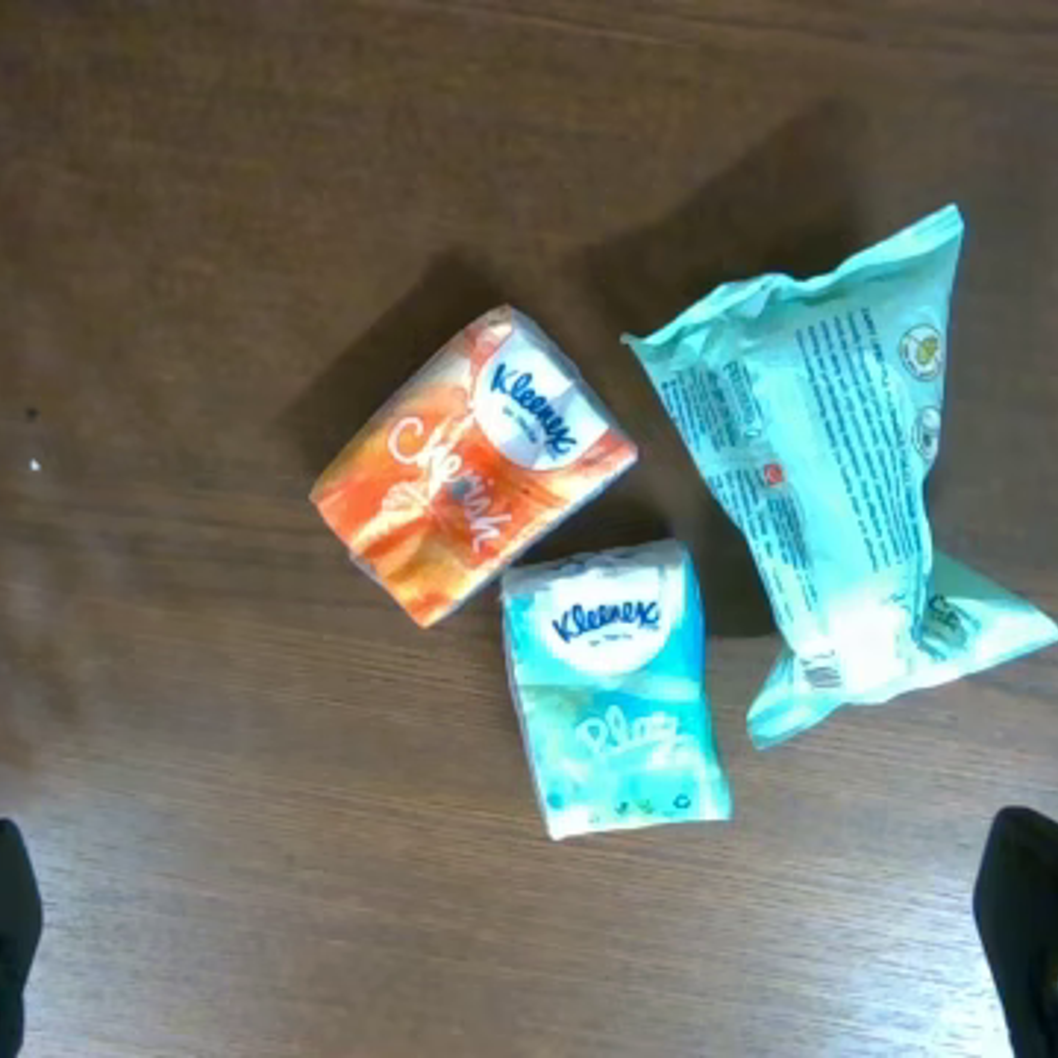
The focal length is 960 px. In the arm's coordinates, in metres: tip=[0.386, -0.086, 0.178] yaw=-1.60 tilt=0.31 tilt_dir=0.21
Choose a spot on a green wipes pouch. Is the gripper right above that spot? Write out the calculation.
Green wipes pouch: at (794, 365)
Spot straight below the gripper: (557, 561)
Error right in the image ≈ 0.056 m
Error up in the image ≈ 0.052 m
Image right, in the arm's axes = (cos(yaw), sin(yaw)) = (cos(-1.60), sin(-1.60)) = (-0.029, -1.000)
Image up, in the arm's axes = (-sin(yaw), cos(yaw)) = (1.000, -0.029)
Move = error right × image right + error up × image up = 0.056 × (-0.029, -1.000) + 0.052 × (1.000, -0.029) = (0.050, -0.058) m
New position = tip + move = (0.386, -0.086) + (0.050, -0.058) = (0.436, -0.144) m
Distance to move = √(0.050² + (-0.058)²) = 0.077 m
Lined up (within 0.02 m)? 0.077 ≥ 0.02, so no
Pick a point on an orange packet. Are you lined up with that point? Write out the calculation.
Orange packet: at (489, 451)
Spot straight below the gripper: (557, 561)
Error right in the image ≈ -0.018 m
Error up in the image ≈ 0.029 m
Image right, in the arm's axes = (cos(yaw), sin(yaw)) = (cos(-1.60), sin(-1.60)) = (-0.029, -1.000)
Image up, in the arm's axes = (-sin(yaw), cos(yaw)) = (1.000, -0.029)
Move = error right × image right + error up × image up = -0.018 × (-0.029, -1.000) + 0.029 × (1.000, -0.029) = (0.030, 0.017) m
New position = tip + move = (0.386, -0.086) + (0.030, 0.017) = (0.416, -0.069) m
Distance to move = √(0.030² + 0.017²) = 0.034 m
Lined up (within 0.02 m)? 0.034 ≥ 0.02, so no
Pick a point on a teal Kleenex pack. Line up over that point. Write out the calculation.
Teal Kleenex pack: at (606, 630)
Spot straight below the gripper: (557, 561)
Error right in the image ≈ 0.013 m
Error up in the image ≈ -0.017 m
Image right, in the arm's axes = (cos(yaw), sin(yaw)) = (cos(-1.60), sin(-1.60)) = (-0.029, -1.000)
Image up, in the arm's axes = (-sin(yaw), cos(yaw)) = (1.000, -0.029)
Move = error right × image right + error up × image up = 0.013 × (-0.029, -1.000) + (-0.017) × (1.000, -0.029) = (-0.017, -0.013) m
New position = tip + move = (0.386, -0.086) + (-0.017, -0.013) = (0.369, -0.099) m
Distance to move = √((-0.017)² + (-0.013)²) = 0.021 m
Lined up already (within 0.02 m)? 0.021 ≥ 0.02, so no
